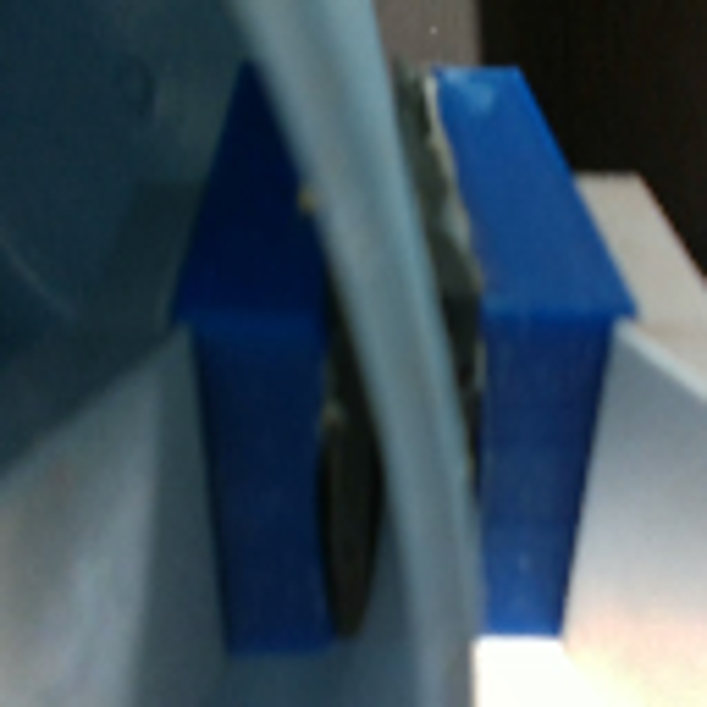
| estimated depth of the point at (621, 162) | 0.662 metres. |
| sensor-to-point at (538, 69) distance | 0.638 metres. |
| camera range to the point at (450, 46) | 0.614 metres. |
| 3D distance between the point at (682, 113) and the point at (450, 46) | 0.231 metres. |
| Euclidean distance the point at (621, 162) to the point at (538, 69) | 0.108 metres. |
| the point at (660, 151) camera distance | 0.658 metres. |
